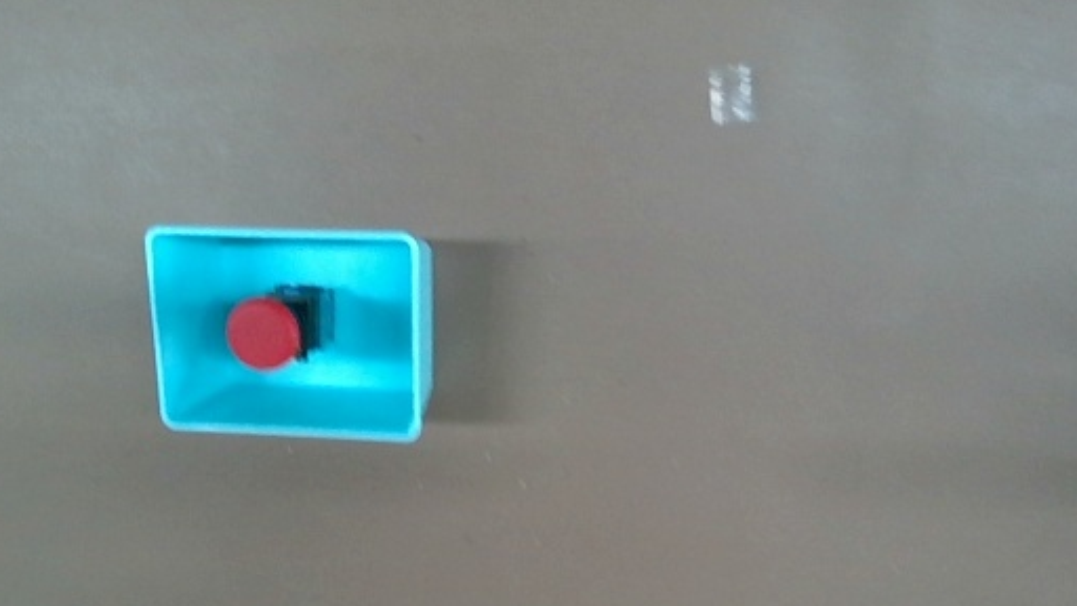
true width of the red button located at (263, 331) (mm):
39
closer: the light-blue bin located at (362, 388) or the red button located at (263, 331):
red button
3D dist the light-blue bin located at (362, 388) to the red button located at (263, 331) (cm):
9.5
